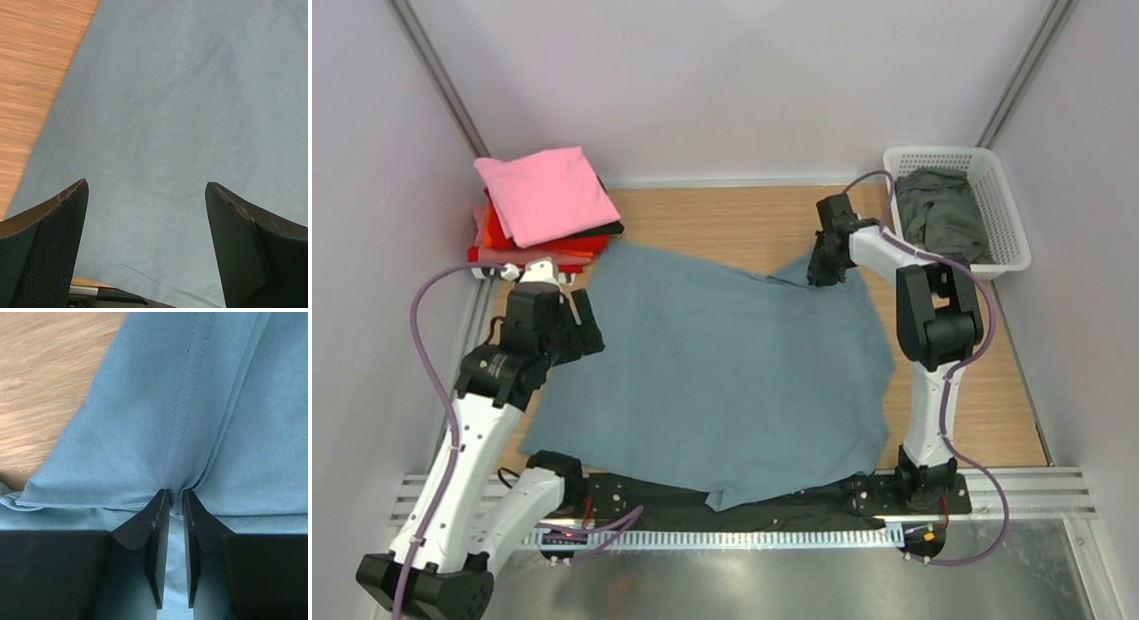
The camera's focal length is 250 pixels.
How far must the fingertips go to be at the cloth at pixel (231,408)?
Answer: 0.059 meters
